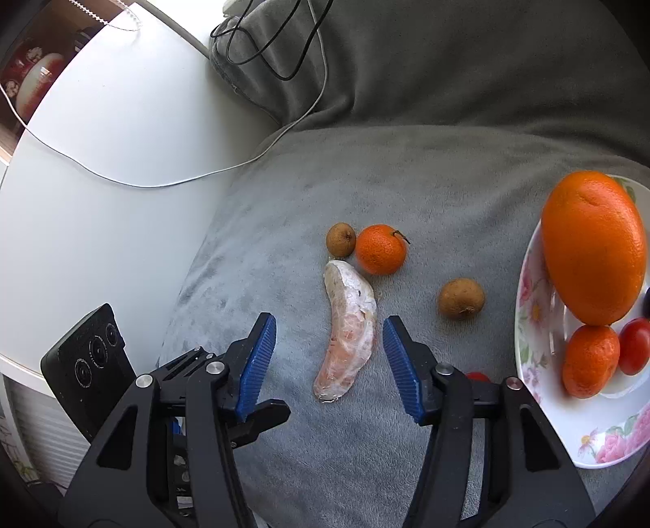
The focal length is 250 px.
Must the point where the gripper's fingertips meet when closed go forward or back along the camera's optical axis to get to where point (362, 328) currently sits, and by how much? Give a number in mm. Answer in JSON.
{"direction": "forward", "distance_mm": 30}

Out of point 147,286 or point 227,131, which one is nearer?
point 147,286

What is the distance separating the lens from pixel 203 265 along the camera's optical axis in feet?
1.118

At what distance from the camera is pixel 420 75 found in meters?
0.191

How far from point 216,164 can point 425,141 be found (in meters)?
0.318

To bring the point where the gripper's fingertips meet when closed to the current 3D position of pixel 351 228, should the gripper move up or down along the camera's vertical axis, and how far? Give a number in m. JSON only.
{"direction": "up", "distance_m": 0.060}

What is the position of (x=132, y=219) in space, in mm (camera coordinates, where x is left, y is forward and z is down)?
(288, 286, -56)

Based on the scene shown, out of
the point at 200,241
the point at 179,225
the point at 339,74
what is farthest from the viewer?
the point at 200,241

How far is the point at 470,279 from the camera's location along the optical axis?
5.19 inches

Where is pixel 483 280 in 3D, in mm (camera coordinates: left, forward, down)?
(-102, 140, 15)

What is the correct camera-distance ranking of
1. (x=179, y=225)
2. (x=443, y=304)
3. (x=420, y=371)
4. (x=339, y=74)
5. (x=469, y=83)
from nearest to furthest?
(x=420, y=371)
(x=443, y=304)
(x=469, y=83)
(x=339, y=74)
(x=179, y=225)

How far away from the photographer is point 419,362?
8.0 cm

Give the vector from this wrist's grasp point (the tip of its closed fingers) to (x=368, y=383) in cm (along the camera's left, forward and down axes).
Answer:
(-2.8, 2.7, 5.1)

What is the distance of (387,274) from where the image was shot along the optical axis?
18.3cm

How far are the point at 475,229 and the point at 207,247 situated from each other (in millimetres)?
348

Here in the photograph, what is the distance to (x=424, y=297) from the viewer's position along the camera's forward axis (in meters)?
0.160

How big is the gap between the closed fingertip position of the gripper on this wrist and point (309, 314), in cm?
8.2

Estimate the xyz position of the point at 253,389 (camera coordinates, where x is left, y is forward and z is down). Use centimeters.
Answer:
(2.6, 7.8, 4.8)

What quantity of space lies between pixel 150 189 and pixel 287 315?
284mm

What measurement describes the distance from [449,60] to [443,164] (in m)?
0.107

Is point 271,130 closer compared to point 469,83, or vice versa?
point 469,83

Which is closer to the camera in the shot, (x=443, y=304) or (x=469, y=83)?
(x=443, y=304)

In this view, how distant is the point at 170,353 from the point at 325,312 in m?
0.287

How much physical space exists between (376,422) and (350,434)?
22 mm

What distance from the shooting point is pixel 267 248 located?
27.2 centimetres

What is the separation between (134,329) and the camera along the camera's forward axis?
315 millimetres

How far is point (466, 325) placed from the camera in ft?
0.448
